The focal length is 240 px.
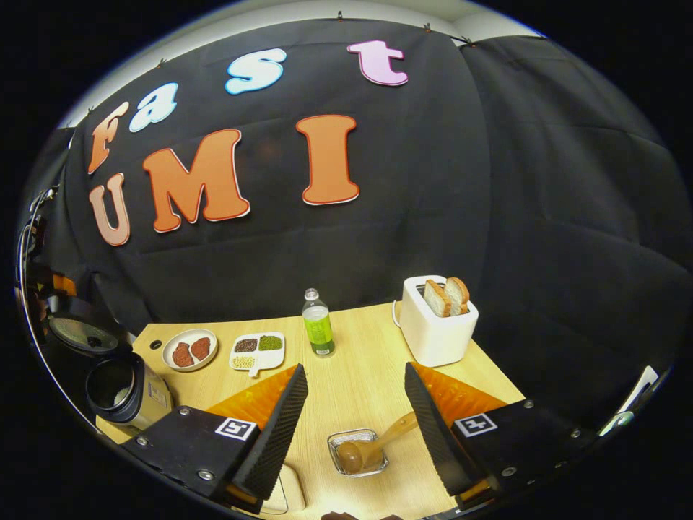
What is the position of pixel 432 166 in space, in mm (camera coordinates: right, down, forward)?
(278, -345, 661)

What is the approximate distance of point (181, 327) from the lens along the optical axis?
0.679 m

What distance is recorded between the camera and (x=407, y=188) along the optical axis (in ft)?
2.225

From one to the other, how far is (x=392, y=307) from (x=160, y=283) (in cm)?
84.3

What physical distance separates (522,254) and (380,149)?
0.609 meters

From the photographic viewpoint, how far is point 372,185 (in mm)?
659

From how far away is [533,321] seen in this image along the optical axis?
57.7 cm

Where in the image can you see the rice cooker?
[123,390]

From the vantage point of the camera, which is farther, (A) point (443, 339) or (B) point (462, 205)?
(B) point (462, 205)

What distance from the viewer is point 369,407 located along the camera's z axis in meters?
0.376

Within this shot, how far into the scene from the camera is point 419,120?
602mm

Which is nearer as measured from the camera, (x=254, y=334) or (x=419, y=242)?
(x=254, y=334)

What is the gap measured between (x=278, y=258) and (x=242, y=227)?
15.8 centimetres

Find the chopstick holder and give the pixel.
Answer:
(337,442)

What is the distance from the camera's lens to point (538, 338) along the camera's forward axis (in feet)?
1.791

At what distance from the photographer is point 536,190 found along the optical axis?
525 millimetres

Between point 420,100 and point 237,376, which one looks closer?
point 237,376

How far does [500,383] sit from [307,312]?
0.481m

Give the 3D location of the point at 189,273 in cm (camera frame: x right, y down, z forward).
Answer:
(-53.5, 4.8, 65.9)
